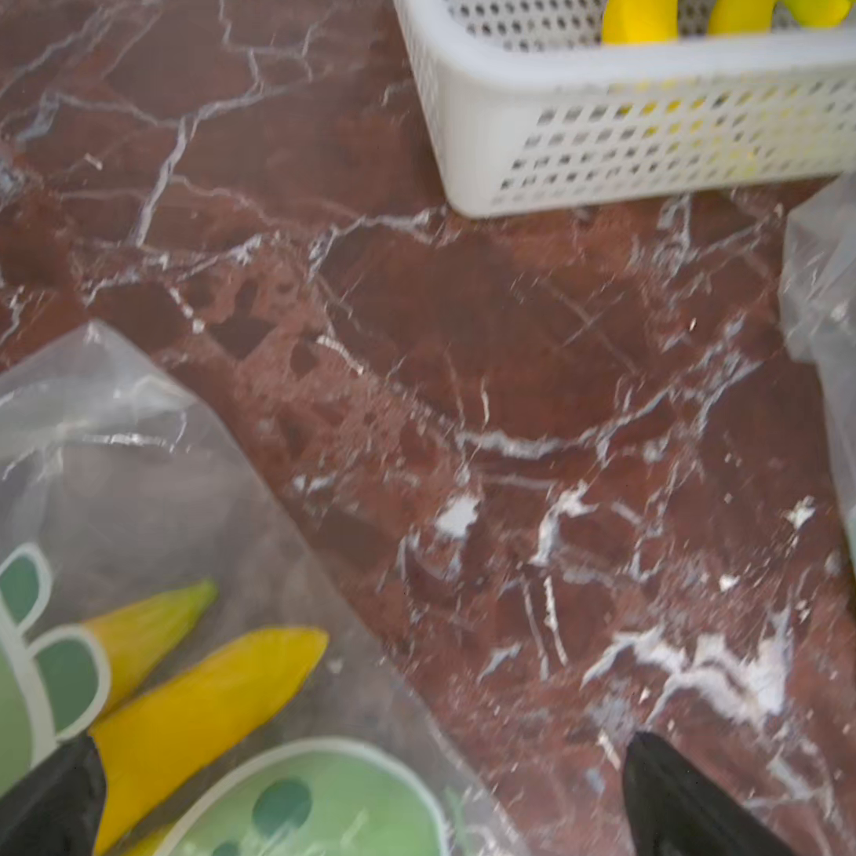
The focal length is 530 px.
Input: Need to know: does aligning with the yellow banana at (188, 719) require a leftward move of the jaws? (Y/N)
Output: Y
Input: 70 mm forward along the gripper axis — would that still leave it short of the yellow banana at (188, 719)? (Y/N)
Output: N
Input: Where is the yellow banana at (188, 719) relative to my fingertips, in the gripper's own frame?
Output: 56 mm to the left / 59 mm down / 56 mm forward
